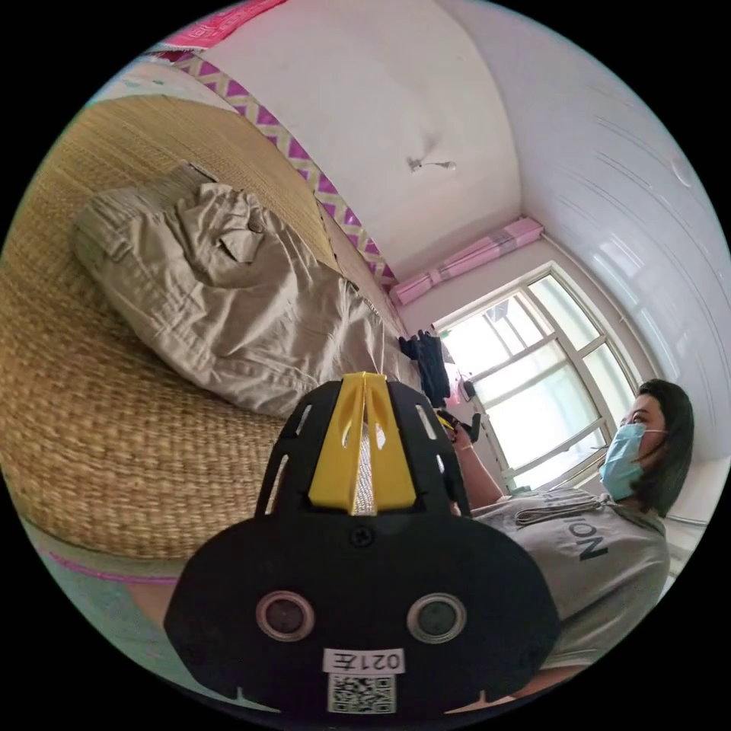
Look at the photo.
does the camera sit more than 0.92 feet from pixel (230, 375)
(yes/no) Answer: no
does the camera sit more than 5 feet from pixel (487, 246)
(yes/no) Answer: yes
does the camera sit more than 3.2 feet from pixel (534, 453)
(yes/no) Answer: yes
does the camera sit more than 0.4 feet from pixel (230, 318)
(yes/no) Answer: yes
does the camera sit more than 7 feet from pixel (454, 303)
(yes/no) Answer: yes
does the camera sit more than 1.2 feet from pixel (243, 387)
(yes/no) Answer: no
the depth at pixel (489, 371)? Tell me briefly. Answer: That's 9.3 feet.
